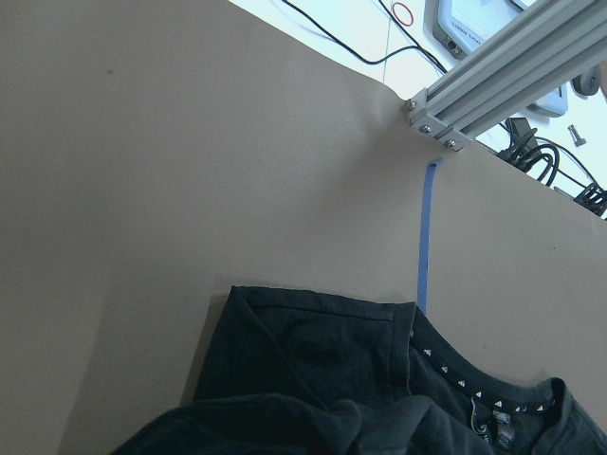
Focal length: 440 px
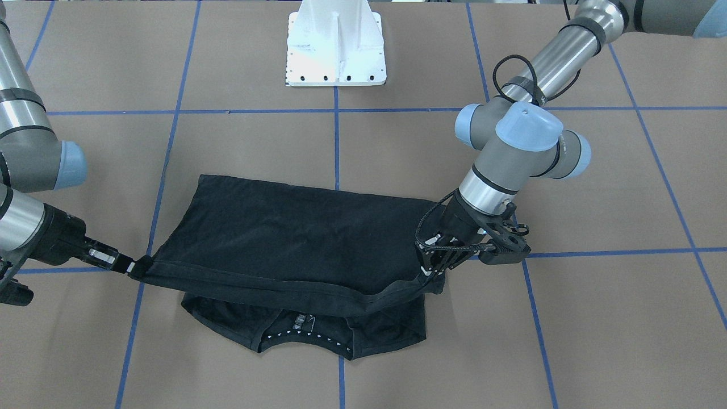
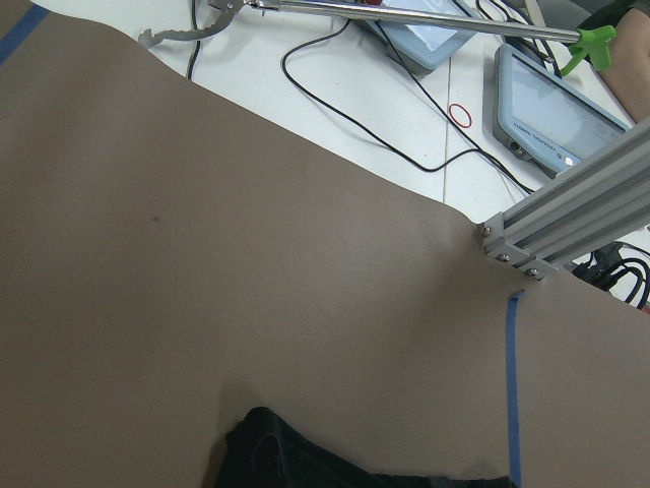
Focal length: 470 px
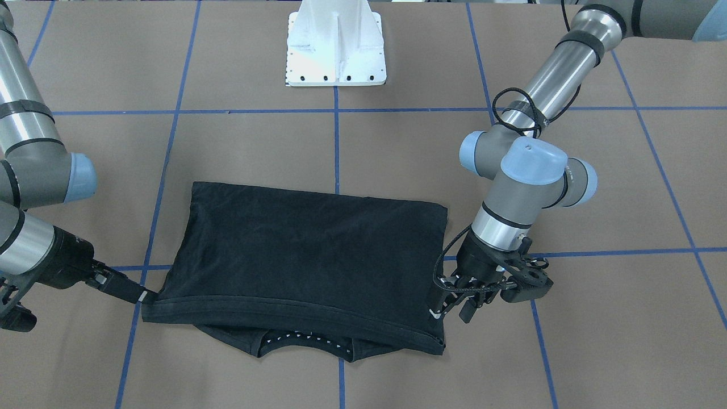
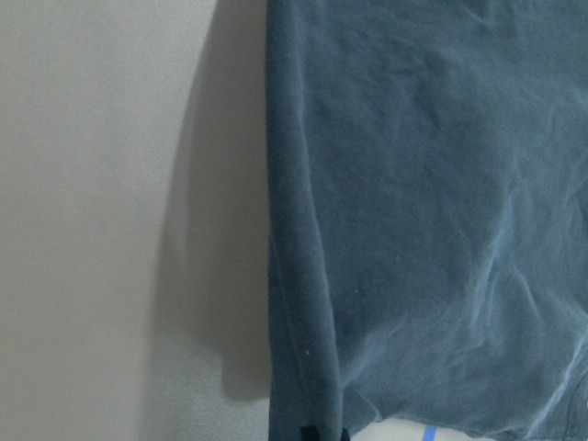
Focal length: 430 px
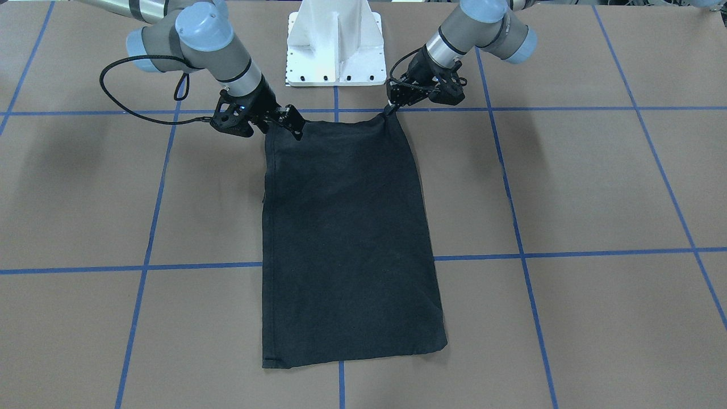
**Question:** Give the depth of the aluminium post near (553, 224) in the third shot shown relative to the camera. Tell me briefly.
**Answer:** About 0.356 m.

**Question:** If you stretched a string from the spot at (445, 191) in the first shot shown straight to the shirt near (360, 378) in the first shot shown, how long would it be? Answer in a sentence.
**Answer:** I get 0.203 m.

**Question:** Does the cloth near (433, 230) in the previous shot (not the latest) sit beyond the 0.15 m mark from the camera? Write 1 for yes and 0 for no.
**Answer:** 1

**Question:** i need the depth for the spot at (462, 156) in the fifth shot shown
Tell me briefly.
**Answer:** About 0.227 m from the camera.

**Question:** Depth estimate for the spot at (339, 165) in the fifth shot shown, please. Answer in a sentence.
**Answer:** The camera is 0.193 m from the spot at (339, 165) in the fifth shot shown.

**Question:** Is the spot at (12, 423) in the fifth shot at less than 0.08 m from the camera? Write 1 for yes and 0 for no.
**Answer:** 0

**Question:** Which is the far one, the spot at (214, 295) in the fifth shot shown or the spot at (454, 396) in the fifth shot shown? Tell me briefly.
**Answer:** The spot at (454, 396) in the fifth shot shown.

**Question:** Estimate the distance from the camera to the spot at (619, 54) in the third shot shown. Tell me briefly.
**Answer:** 0.964 m from the camera.

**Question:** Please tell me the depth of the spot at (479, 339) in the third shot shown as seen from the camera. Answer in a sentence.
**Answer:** Its depth is about 0.357 m.

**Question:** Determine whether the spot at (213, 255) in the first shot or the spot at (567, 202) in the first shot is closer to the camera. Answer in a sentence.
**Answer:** That's the spot at (213, 255) in the first shot.

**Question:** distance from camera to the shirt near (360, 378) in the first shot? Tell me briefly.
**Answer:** Approximately 0.309 m.

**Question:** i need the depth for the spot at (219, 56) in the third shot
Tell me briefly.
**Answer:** 0.514 m or so.

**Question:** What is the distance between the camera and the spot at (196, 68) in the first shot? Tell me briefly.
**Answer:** Looks like 0.327 m.

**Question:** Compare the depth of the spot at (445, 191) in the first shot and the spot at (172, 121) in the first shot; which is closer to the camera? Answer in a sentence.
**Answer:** That's the spot at (172, 121) in the first shot.

